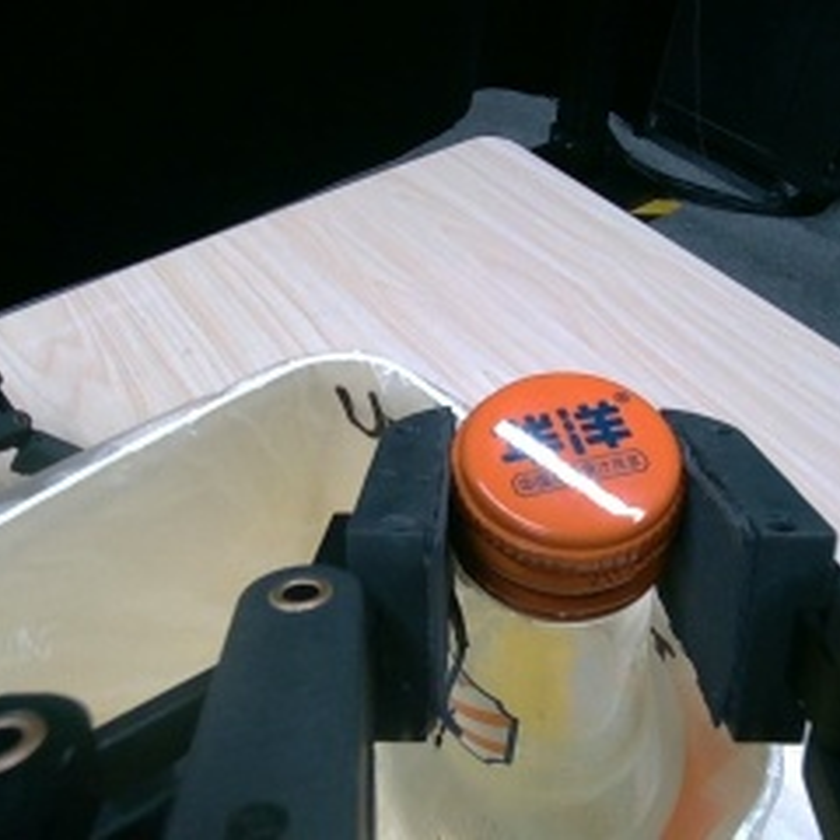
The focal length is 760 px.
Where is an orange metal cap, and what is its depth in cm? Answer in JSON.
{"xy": [568, 481], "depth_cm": 8.5}
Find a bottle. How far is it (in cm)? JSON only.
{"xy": [554, 624], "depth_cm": 8.9}
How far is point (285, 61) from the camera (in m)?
1.207
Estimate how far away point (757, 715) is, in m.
0.079
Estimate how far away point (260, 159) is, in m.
1.284
